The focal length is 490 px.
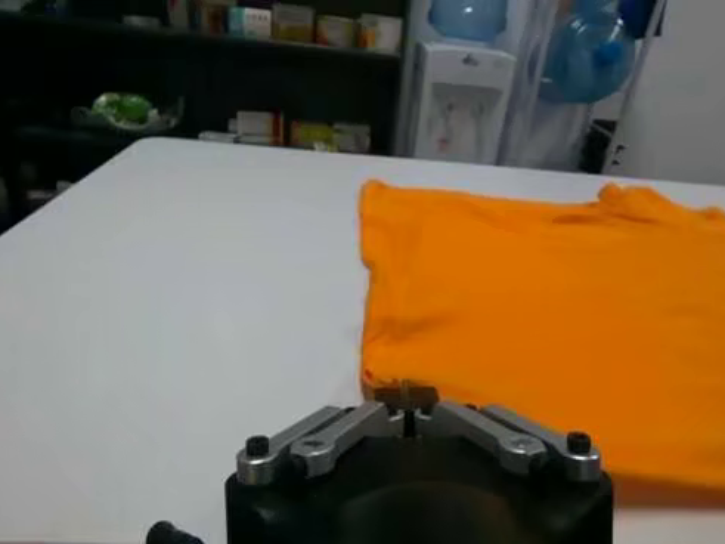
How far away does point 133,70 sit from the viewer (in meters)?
1.885

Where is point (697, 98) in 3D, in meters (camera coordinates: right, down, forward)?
(1.361, -0.704, 1.935)

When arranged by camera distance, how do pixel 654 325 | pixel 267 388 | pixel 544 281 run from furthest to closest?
pixel 544 281 > pixel 654 325 > pixel 267 388

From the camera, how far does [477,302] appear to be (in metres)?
0.395

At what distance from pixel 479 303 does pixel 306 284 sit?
5.62 inches

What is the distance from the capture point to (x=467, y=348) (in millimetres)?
342

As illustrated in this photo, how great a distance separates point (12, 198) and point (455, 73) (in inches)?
64.05

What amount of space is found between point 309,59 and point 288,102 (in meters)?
0.180

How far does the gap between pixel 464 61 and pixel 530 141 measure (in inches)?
24.94

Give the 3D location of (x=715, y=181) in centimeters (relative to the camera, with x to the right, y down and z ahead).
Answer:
(155.7, -40.0, 209.5)

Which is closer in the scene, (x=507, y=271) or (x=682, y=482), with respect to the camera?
(x=682, y=482)

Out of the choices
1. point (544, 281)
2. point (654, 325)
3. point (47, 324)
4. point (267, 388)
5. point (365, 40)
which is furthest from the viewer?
point (365, 40)

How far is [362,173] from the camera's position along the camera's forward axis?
664mm

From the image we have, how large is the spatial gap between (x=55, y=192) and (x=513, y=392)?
217.7 cm

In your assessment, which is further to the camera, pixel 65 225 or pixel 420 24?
pixel 420 24

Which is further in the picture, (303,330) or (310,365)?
(303,330)

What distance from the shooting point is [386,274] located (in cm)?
42.4

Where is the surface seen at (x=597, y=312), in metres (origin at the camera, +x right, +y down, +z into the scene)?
(0.195, 0.034, 0.397)

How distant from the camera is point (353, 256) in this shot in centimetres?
45.5

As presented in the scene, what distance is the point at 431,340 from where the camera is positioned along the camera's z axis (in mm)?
346

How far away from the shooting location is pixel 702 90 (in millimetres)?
1920

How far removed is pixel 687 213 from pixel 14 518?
724 millimetres

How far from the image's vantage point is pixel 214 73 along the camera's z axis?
189.0 centimetres
